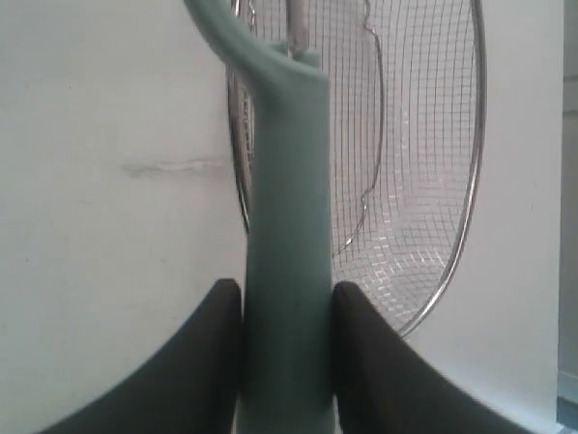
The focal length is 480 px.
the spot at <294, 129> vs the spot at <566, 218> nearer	the spot at <294, 129>
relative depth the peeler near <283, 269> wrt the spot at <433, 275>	-338 millimetres
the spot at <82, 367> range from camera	256 millimetres
